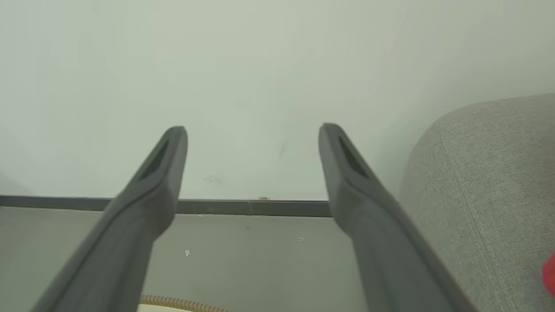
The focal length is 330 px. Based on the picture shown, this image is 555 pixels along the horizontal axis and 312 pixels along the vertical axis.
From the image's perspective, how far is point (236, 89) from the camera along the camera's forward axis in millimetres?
580

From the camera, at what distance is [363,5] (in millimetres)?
460

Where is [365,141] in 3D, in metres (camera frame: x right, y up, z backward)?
(0.152, 0.027, -0.609)

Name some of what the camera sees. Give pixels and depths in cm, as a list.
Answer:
- seat (484,186): 31.9 cm

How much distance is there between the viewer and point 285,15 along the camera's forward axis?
1.587ft

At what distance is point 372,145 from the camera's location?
612mm

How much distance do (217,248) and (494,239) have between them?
0.560 m

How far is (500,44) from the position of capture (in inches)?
18.48

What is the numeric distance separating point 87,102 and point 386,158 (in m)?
0.603

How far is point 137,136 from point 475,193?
61.1 cm

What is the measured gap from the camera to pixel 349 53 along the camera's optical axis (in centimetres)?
50.9

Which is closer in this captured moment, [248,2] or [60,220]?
[248,2]

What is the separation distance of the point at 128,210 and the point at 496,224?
300 mm

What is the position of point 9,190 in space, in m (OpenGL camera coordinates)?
(-0.818, -0.111, -0.934)

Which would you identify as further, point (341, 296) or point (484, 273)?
point (341, 296)

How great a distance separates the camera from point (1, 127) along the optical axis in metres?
0.755

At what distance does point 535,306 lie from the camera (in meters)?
0.235

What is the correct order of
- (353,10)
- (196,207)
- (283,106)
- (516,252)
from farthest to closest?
(196,207)
(283,106)
(353,10)
(516,252)
